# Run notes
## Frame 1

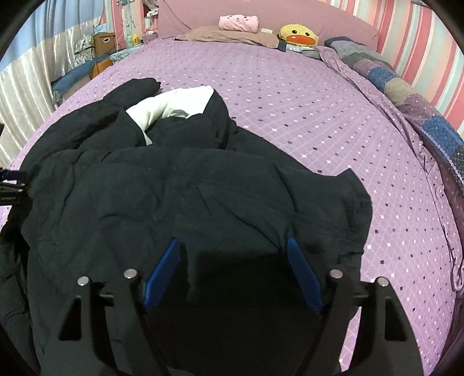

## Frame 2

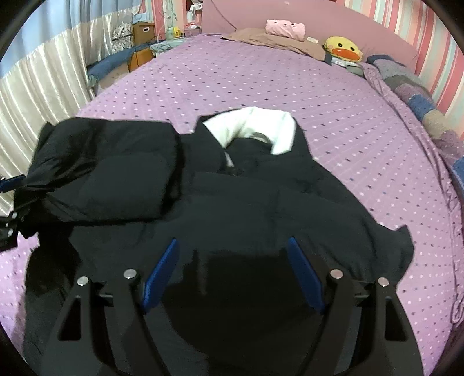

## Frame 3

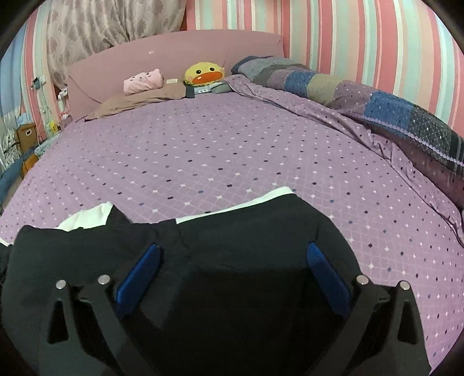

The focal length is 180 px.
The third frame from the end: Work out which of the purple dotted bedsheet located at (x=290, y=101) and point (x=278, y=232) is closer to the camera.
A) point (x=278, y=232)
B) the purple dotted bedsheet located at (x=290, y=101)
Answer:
A
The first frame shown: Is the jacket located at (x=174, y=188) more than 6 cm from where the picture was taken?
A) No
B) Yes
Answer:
B
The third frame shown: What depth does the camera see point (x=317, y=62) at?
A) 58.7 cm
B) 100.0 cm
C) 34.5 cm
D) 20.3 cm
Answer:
B
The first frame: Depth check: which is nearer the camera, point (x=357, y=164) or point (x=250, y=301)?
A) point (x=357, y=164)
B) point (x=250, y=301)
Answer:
B
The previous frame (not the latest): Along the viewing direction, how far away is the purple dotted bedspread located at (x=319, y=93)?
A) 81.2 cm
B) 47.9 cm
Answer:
B
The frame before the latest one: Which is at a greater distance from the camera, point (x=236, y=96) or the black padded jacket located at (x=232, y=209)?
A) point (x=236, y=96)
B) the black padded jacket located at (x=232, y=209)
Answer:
A
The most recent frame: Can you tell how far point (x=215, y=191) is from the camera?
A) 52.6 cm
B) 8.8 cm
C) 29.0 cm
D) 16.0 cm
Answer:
C
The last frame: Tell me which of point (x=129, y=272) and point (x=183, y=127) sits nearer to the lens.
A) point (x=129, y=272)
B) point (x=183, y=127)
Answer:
A
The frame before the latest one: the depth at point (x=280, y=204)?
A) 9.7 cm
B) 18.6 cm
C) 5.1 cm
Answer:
B
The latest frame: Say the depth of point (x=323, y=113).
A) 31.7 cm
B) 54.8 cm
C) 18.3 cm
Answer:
B
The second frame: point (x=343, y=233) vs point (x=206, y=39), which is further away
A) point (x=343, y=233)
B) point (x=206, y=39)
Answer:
B
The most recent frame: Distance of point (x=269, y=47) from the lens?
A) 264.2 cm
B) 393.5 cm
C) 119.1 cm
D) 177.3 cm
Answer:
C
